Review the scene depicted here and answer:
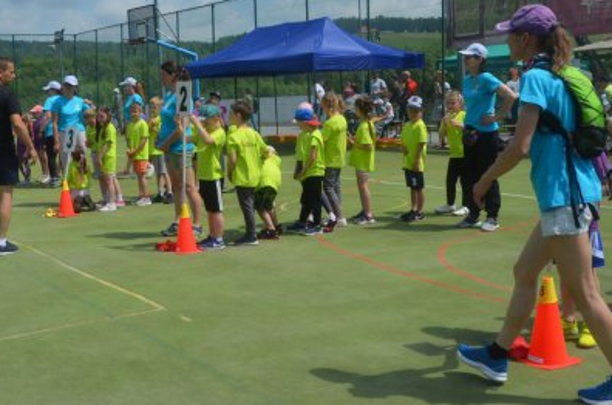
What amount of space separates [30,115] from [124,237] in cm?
945

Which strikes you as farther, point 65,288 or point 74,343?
point 65,288

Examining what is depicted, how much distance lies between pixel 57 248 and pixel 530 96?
6784mm

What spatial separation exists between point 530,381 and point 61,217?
8.82m

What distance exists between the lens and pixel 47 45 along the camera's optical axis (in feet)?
147

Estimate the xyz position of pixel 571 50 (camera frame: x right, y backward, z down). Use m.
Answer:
(1.45, -4.62, -0.84)

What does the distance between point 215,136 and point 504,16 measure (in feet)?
44.0

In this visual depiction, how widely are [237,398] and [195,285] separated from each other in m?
2.88

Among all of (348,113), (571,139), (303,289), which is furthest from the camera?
(348,113)

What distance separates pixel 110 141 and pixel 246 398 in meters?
8.33

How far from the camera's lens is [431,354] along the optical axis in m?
5.61

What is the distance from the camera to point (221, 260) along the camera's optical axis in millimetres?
8716

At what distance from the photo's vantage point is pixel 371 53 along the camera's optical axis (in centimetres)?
2115

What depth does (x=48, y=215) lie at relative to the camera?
12400 millimetres

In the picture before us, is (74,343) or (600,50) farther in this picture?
(600,50)

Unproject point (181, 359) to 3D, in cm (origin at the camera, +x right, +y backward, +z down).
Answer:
(-84, -550, 106)

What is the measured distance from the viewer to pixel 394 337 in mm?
5975

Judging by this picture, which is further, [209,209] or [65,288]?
[209,209]

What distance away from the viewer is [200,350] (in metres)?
5.69

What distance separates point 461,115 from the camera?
11.0m

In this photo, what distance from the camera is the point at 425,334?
6.05 meters

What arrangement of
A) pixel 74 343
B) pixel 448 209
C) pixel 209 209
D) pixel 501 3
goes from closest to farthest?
pixel 74 343, pixel 209 209, pixel 448 209, pixel 501 3

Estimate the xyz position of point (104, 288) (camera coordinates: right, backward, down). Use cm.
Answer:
(-188, -754, 80)
